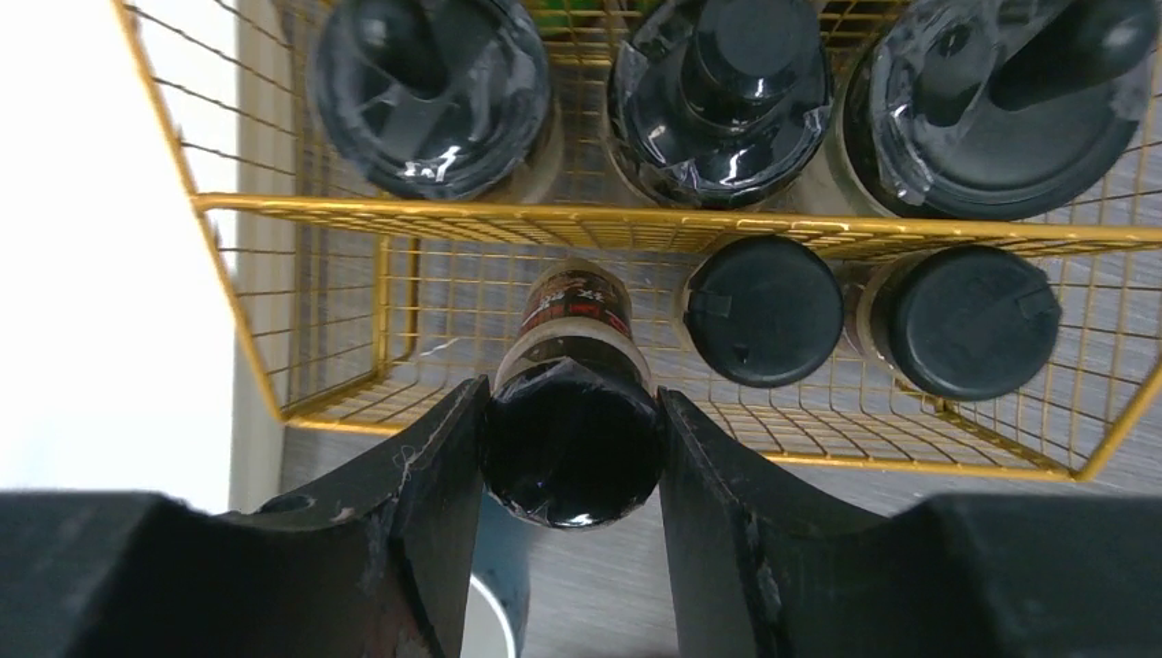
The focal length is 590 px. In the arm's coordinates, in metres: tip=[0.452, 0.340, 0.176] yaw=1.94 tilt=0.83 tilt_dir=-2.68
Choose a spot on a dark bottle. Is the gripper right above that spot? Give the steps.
Dark bottle: at (573, 473)
Going straight down, the gripper lands at: (572, 397)
Gap right in the image: about 0.003 m
Gap up in the image: about -0.011 m
Image right, in the arm's axes = (cos(yaw), sin(yaw)) = (cos(1.94), sin(1.94)) = (-0.361, 0.933)
Image up, in the arm's axes = (-sin(yaw), cos(yaw)) = (-0.933, -0.361)
Move = gap right * image right + gap up * image up = 0.003 * (-0.361, 0.933) + (-0.011) * (-0.933, -0.361) = (0.009, 0.007) m
Target = tip + move = (0.452, 0.340) + (0.009, 0.007) = (0.461, 0.347) m
Length of the move = sqrt(0.009^2 + 0.007^2) = 0.011 m
Lined up (within 0.02 m)? 0.011 < 0.02, so yes
